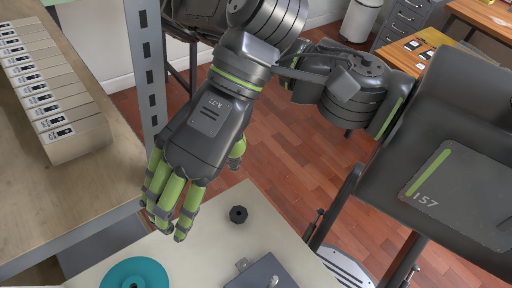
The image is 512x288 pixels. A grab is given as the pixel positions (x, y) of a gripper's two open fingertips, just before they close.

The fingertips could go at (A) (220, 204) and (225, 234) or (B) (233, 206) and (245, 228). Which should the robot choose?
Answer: B

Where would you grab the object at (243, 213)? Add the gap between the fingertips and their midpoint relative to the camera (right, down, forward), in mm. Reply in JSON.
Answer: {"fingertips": [[223, 214], [251, 220]], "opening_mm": 58, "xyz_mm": [-37, 148, 674]}

